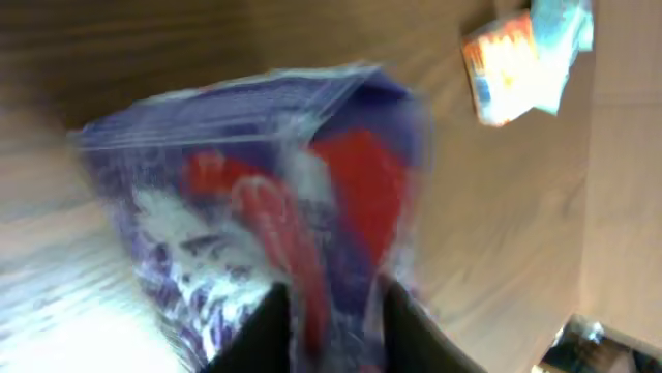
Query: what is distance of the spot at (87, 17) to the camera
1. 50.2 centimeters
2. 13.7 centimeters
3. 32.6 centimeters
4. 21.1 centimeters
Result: 2
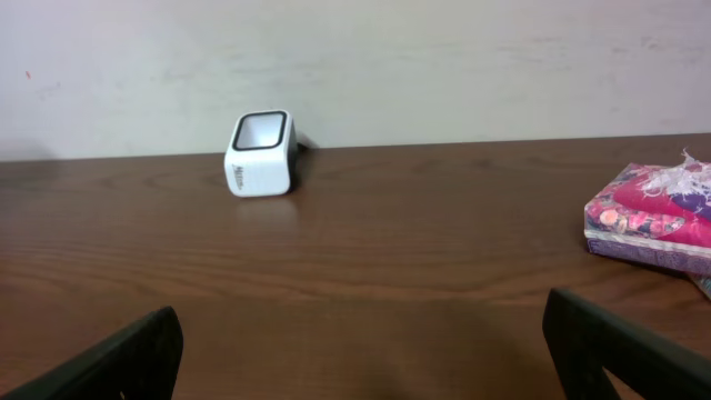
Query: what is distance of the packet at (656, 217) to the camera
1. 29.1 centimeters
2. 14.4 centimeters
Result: 1
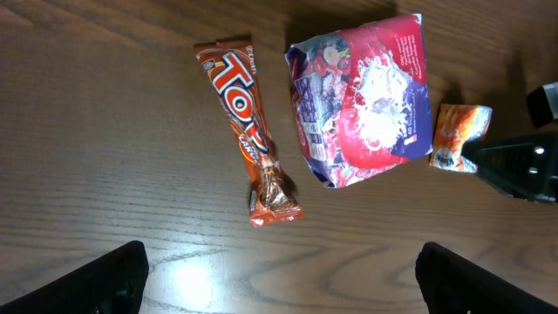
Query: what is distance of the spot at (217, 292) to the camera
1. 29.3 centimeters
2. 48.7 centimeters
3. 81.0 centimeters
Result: 1
